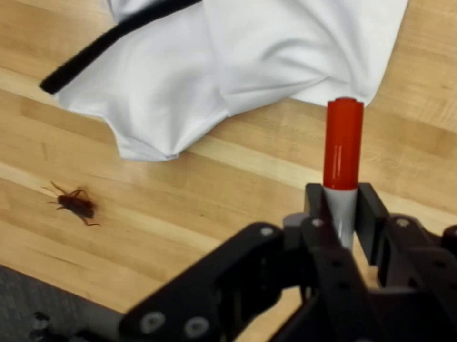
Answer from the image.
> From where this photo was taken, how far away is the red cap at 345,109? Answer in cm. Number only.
15.1
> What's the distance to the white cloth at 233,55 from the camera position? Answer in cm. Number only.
28.6
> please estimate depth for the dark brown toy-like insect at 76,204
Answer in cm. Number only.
44.4
